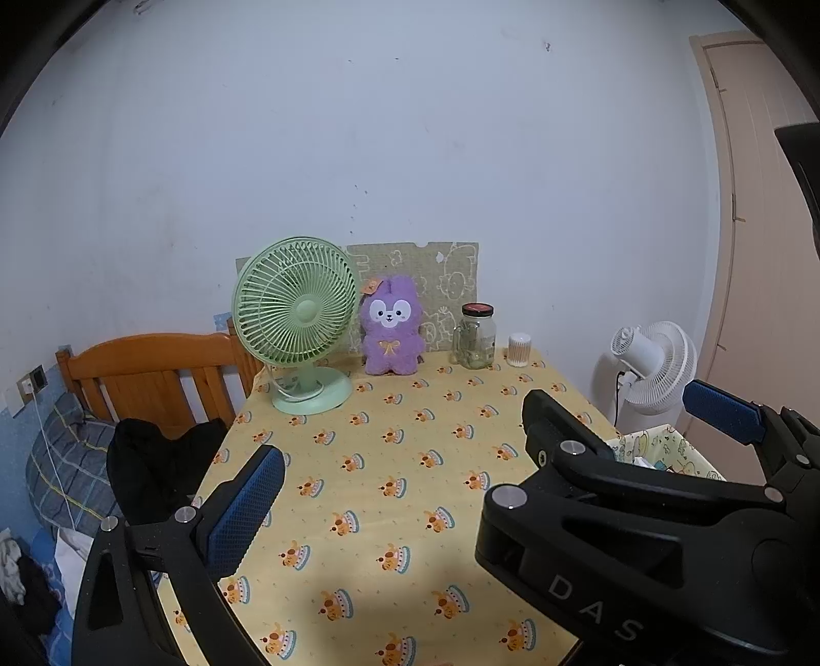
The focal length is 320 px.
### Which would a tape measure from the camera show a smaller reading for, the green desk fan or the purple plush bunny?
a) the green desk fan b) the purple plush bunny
a

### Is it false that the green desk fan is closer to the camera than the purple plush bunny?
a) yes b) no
b

